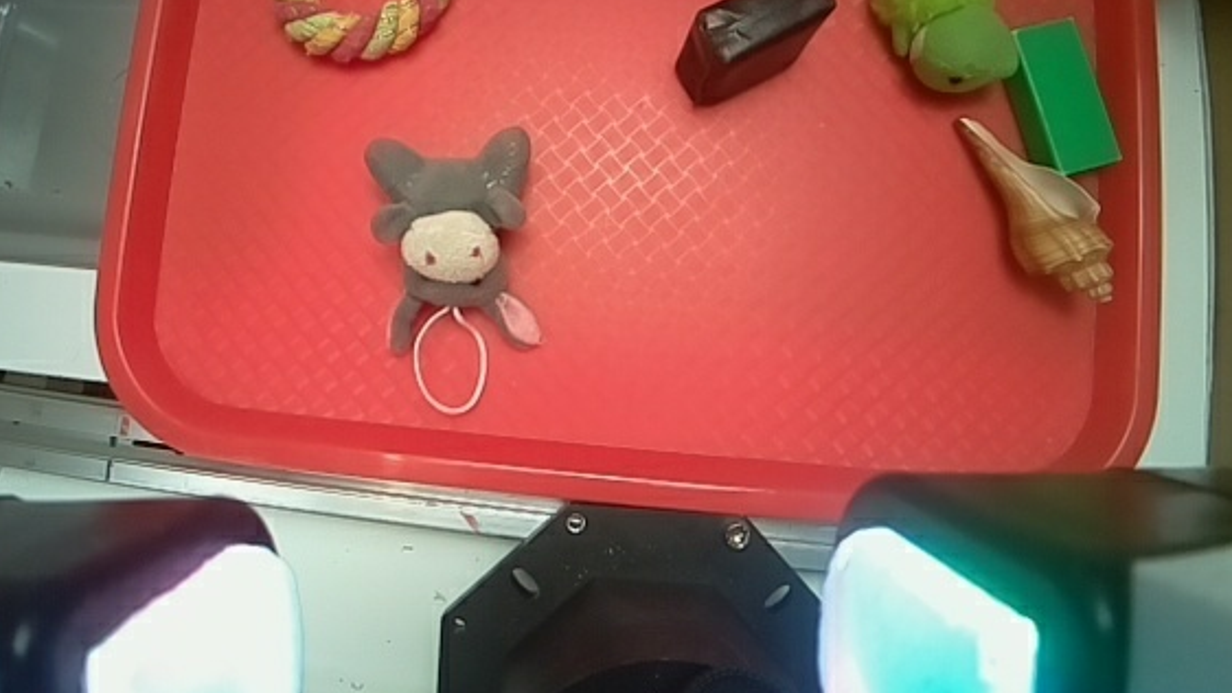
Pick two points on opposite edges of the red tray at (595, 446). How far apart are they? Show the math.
Physical span ≈ 41.5 cm
Edge pixels: (133, 76), (1156, 178)
Span in pixels = √((1156 − 133)² + (178 − 76)²) = 1028 px
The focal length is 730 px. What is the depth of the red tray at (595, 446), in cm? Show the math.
Depth = focal length × physical span ÷ span in pixels = 730 × 41.5 ÷ 1028 = 29.5 cm
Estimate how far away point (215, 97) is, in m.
0.300
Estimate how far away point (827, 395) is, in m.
0.281
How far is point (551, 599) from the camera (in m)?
0.258
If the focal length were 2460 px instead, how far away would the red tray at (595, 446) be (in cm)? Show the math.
Depth = focal length × physical span ÷ span in pixels = 2460 × 41.5 ÷ 1028 = 99.3 cm
